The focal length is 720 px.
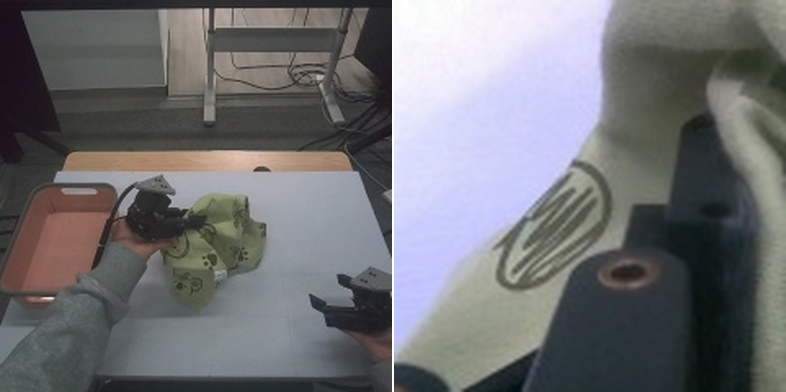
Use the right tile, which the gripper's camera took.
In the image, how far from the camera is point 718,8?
0.322 feet

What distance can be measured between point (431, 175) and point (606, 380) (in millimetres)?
251

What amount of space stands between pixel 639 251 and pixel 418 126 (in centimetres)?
25.1

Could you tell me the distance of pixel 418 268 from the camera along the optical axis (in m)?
0.280

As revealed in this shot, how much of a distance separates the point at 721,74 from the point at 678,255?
0.103 ft

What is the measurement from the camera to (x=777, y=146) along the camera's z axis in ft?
0.314

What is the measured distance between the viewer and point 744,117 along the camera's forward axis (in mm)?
98

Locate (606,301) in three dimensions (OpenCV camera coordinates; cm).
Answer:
(0.2, 1.1, 7.6)

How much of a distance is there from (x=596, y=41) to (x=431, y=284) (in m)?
0.149

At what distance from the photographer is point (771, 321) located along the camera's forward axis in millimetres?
89

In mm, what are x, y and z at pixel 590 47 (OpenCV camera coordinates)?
(2, -71, 357)

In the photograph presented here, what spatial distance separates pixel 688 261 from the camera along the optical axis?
86mm

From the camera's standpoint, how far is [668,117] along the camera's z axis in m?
0.118

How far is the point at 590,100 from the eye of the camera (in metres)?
0.336

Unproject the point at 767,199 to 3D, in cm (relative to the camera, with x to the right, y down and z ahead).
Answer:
(2.3, 0.0, 9.2)

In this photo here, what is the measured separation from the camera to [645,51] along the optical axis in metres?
0.110
